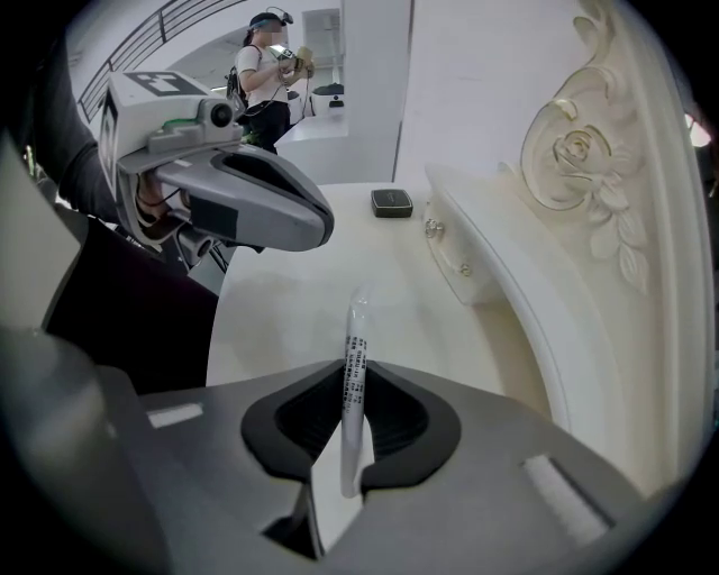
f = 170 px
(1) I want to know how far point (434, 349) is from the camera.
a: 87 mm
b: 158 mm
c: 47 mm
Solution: b
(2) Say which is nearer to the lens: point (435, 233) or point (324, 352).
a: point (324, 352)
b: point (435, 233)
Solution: a
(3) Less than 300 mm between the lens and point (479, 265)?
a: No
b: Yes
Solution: b
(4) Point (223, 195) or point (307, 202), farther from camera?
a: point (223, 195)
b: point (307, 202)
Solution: b
